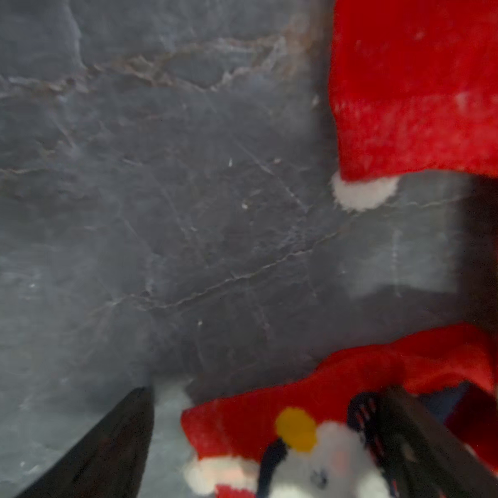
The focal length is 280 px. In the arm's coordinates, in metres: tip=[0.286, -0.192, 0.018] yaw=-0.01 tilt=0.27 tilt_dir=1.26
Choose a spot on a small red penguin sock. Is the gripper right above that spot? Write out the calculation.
Small red penguin sock: at (294, 431)
Going straight down, the gripper lands at: (260, 403)
Error right in the picture ~ 0.009 m
Error up in the picture ~ 0.001 m
Picture right, in the arm's axes = (cos(yaw), sin(yaw)) = (cos(-0.01), sin(-0.01)) = (1.000, -0.010)
Picture up, in the arm's axes = (-sin(yaw), cos(yaw)) = (0.010, 1.000)
Move = error right * picture right + error up * picture up = 0.009 * (1.000, -0.010) + 0.001 * (0.010, 1.000) = (0.009, 0.001) m
Goal = tip + move = (0.286, -0.192) + (0.009, 0.001) = (0.295, -0.191) m
Length of the move = sqrt(0.009**2 + 0.001**2) = 0.009 m
Lined up (within 0.02 m)? 0.009 < 0.02, so yes
